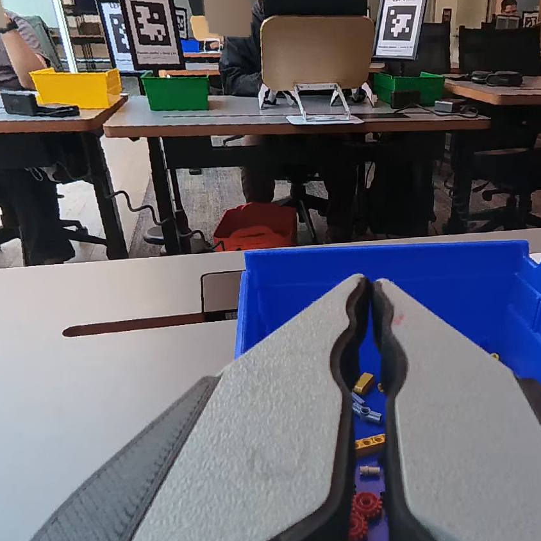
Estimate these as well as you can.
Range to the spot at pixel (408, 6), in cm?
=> 247.1 cm.
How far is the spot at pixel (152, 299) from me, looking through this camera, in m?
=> 0.553 m.
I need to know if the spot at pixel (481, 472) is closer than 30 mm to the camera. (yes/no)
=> No.
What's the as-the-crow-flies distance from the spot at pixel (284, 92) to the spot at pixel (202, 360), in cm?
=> 164.6 cm.
